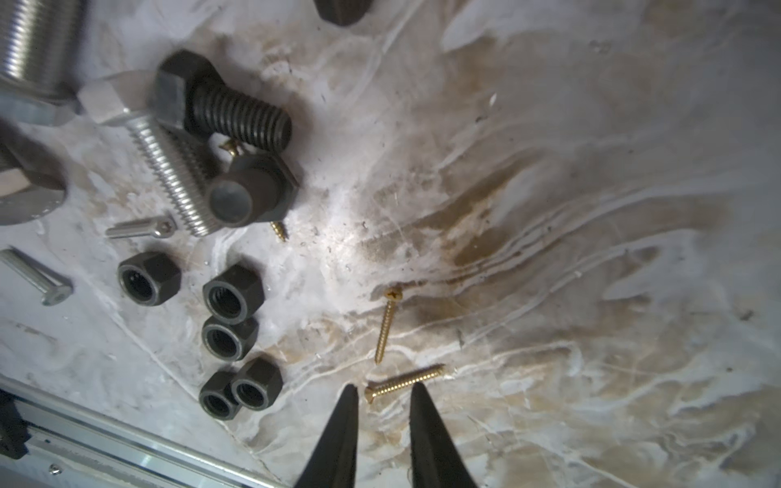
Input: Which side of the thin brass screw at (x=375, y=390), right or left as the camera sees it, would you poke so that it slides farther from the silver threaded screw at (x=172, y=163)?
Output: left
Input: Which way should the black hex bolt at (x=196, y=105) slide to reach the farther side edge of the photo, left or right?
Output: right
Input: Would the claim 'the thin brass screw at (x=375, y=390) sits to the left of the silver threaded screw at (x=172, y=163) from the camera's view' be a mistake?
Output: yes
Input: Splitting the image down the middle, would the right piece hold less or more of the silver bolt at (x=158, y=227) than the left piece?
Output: less
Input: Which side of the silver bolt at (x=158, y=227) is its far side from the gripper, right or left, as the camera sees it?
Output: left
